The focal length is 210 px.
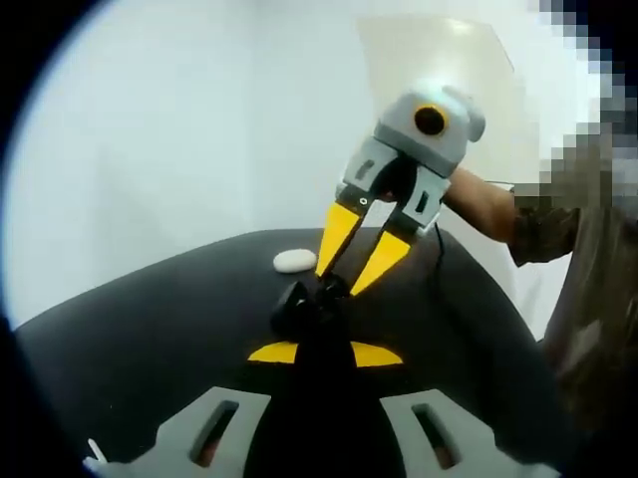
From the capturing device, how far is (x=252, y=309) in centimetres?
20.1

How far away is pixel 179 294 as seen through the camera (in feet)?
0.78

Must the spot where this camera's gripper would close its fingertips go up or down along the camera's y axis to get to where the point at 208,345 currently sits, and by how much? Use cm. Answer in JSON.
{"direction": "down", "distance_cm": 3.2}

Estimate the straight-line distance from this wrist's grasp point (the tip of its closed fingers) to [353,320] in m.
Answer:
0.06

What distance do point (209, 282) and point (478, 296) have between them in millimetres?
350

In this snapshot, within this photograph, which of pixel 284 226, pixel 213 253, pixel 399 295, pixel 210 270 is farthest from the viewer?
pixel 284 226

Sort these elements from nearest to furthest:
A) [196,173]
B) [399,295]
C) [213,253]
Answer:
1. [399,295]
2. [213,253]
3. [196,173]

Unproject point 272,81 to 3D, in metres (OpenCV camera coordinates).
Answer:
(-0.205, -0.644, 0.629)

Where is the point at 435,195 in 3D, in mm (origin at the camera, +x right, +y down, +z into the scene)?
(86, -38, 146)

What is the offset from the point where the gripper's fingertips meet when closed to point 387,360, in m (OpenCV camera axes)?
(0.030, 0.002, -0.043)

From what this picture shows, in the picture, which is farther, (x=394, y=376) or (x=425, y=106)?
(x=425, y=106)

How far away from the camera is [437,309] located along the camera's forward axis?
16.7 centimetres

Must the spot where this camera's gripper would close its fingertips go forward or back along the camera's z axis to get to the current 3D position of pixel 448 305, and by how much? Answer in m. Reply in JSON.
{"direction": "forward", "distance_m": 0.045}

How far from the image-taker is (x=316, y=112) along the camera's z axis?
618mm

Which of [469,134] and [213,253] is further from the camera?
[213,253]

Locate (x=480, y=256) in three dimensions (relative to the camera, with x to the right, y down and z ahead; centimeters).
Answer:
(51.1, 3.9, 55.2)

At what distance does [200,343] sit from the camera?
141 millimetres

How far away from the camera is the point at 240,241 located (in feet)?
1.98

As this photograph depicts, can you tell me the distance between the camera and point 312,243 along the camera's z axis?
1.600 feet

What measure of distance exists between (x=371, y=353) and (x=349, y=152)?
63.7cm

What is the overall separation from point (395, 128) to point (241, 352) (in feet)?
0.69

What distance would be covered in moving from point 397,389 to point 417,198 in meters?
0.13

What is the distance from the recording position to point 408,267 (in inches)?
11.04

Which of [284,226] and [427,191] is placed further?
[284,226]

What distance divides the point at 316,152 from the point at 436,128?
0.59m

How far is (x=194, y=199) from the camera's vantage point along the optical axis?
1.813ft

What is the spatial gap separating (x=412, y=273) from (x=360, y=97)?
0.59 meters
